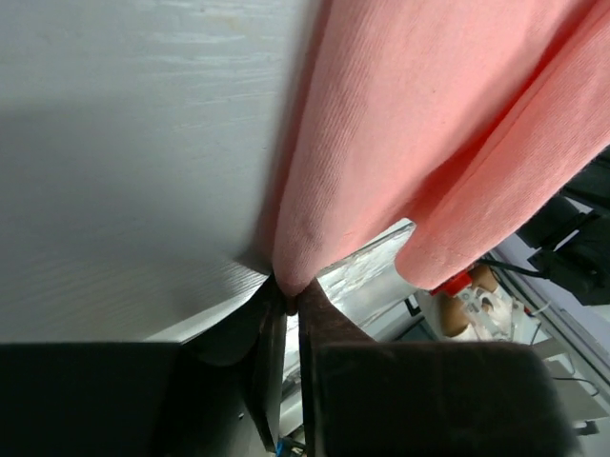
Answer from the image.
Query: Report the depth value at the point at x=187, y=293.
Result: The picture puts the point at x=187, y=293 at a depth of 4.3 in.
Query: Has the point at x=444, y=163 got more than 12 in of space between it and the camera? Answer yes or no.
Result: no
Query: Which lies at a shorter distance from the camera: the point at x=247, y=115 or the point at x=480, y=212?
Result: In this photo, of the point at x=247, y=115 and the point at x=480, y=212, the one closer to the camera is the point at x=247, y=115.
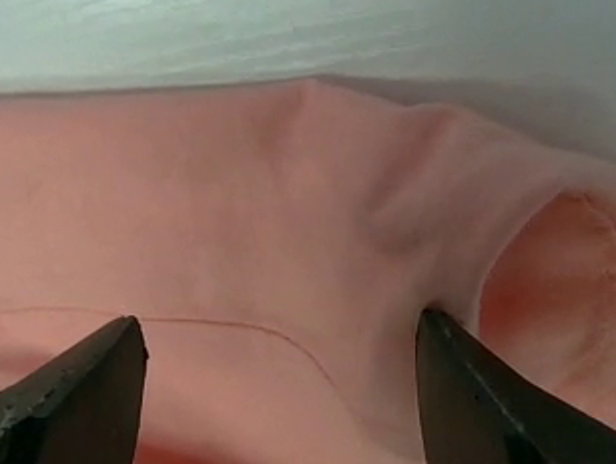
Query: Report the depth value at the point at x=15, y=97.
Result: The picture puts the point at x=15, y=97 at a depth of 8.0 in.
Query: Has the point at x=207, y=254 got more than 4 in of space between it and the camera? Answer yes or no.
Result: yes
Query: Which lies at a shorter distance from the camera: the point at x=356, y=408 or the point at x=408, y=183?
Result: In this photo, of the point at x=356, y=408 and the point at x=408, y=183, the one closer to the camera is the point at x=408, y=183.
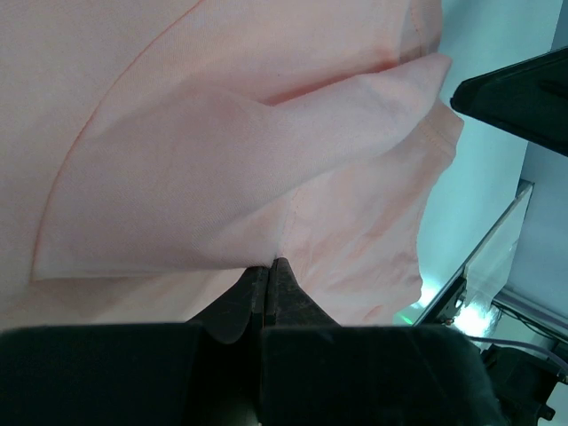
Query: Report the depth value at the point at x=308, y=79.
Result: The picture puts the point at x=308, y=79 at a depth of 5.8 in.
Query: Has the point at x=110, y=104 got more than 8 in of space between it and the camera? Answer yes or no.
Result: no
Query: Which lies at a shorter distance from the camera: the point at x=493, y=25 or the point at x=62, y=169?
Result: In this photo, of the point at x=493, y=25 and the point at x=62, y=169, the one closer to the camera is the point at x=62, y=169.
